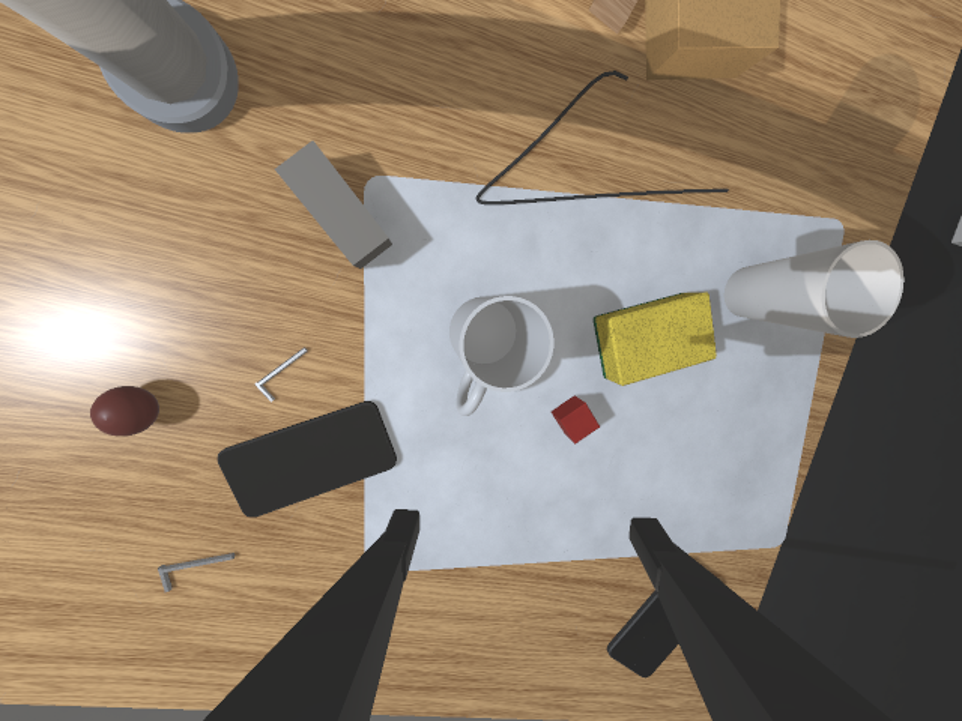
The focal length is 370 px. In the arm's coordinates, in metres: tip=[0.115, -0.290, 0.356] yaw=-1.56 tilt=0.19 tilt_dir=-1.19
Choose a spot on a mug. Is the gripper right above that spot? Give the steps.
Mug: at (499, 346)
Where the gripper would land: (451, 359)
Offset right in the picture ≈ 0.048 m
Offset up in the picture ≈ 0.013 m
Picture right, in the arm's axes = (cos(yaw), sin(yaw)) = (cos(-1.56), sin(-1.56)) = (0.011, -1.000)
Picture up, in the arm's axes = (-sin(yaw), cos(yaw)) = (1.000, 0.011)
Move = offset right · picture right + offset up · picture up = 0.048 · (0.011, -1.000) + 0.013 · (1.000, 0.011) = (0.014, -0.048) m
Goal = tip + move = (0.115, -0.290) + (0.014, -0.048) = (0.129, -0.338) m
Length of the move = √(0.014² + (-0.048)²) = 0.050 m
Lined up (within 0.02 m)? 0.050 ≥ 0.02, so no
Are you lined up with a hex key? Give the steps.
Hex key: at (275, 371)
Where the gripper would land: (451, 359)
Offset right in the picture ≈ -0.163 m
Offset up in the picture ≈ -0.010 m
Picture right, in the arm's axes = (cos(yaw), sin(yaw)) = (cos(-1.56), sin(-1.56)) = (0.011, -1.000)
Picture up, in the arm's axes = (-sin(yaw), cos(yaw)) = (1.000, 0.011)
Move = offset right · picture right + offset up · picture up = -0.163 · (0.011, -1.000) + (-0.010) · (1.000, 0.011) = (-0.012, 0.163) m
Goal = tip + move = (0.115, -0.290) + (-0.012, 0.163) = (0.103, -0.127) m
Length of the move = √((-0.012)² + 0.163²) = 0.163 m
Lined up (within 0.02 m)? 0.163 ≥ 0.02, so no
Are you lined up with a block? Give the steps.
Block: at (574, 419)
Where the gripper would land: (451, 359)
Offset right in the picture ≈ 0.121 m
Offset up in the picture ≈ -0.056 m
Picture right, in the arm's axes = (cos(yaw), sin(yaw)) = (cos(-1.56), sin(-1.56)) = (0.011, -1.000)
Picture up, in the arm's axes = (-sin(yaw), cos(yaw)) = (1.000, 0.011)
Move = offset right · picture right + offset up · picture up = 0.121 · (0.011, -1.000) + (-0.056) · (1.000, 0.011) = (-0.055, -0.122) m
Goal = tip + move = (0.115, -0.290) + (-0.055, -0.122) = (0.060, -0.412) m
Length of the move = √((-0.055)² + (-0.122)²) = 0.134 m
Lined up (within 0.02 m)? 0.134 ≥ 0.02, so no
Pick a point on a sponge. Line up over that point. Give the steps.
Sponge: at (656, 337)
Where the gripper would land: (451, 359)
Offset right in the picture ≈ 0.196 m
Offset up in the picture ≈ 0.027 m
Picture right, in the arm's axes = (cos(yaw), sin(yaw)) = (cos(-1.56), sin(-1.56)) = (0.011, -1.000)
Picture up, in the arm's axes = (-sin(yaw), cos(yaw)) = (1.000, 0.011)
Move = offset right · picture right + offset up · picture up = 0.196 · (0.011, -1.000) + 0.027 · (1.000, 0.011) = (0.029, -0.196) m
Goal = tip + move = (0.115, -0.290) + (0.029, -0.196) = (0.144, -0.486) m
Length of the move = √(0.029² + (-0.196)²) = 0.198 m
Already lined up (within 0.02 m)? 0.198 ≥ 0.02, so no
